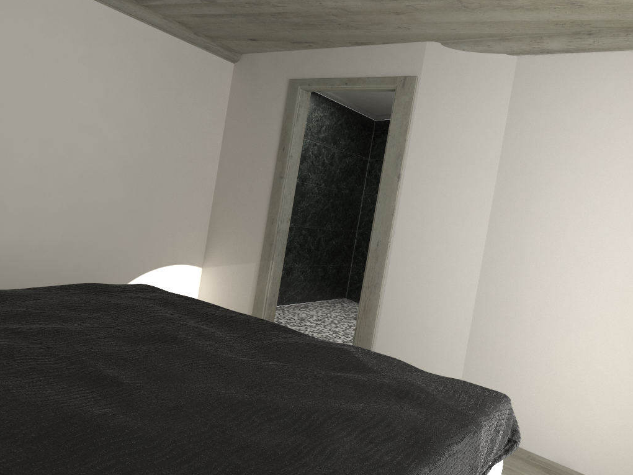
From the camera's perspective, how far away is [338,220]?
26.1ft

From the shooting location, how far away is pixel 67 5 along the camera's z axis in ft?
14.5

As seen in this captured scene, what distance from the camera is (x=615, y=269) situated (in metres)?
3.15

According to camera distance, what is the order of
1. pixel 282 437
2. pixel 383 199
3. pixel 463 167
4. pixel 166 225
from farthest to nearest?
pixel 166 225, pixel 383 199, pixel 463 167, pixel 282 437

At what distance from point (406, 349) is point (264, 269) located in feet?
5.65

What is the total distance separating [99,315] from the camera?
247 cm

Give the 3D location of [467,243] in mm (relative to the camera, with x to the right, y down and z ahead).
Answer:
(1109, 42, 3884)

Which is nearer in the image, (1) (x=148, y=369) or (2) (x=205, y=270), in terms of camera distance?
(1) (x=148, y=369)

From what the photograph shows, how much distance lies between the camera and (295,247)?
285 inches

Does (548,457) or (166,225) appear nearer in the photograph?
(548,457)

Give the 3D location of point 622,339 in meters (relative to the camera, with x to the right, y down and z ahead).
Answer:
(1.87, 0.63, 3.11)

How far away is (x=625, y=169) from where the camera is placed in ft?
10.3

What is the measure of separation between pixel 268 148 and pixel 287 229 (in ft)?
2.66

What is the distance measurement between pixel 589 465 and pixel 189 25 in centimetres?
477

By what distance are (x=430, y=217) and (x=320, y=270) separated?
388 cm

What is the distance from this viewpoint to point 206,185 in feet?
19.2

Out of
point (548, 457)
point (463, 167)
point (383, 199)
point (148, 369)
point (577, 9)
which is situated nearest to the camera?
point (148, 369)

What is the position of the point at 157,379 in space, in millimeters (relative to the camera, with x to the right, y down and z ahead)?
(-486, 442, 1783)

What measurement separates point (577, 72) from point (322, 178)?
14.4 ft

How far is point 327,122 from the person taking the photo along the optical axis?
7.35 m

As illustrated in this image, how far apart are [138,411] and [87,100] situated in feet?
12.4

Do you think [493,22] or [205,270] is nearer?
[493,22]

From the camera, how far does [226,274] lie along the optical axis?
5696 mm
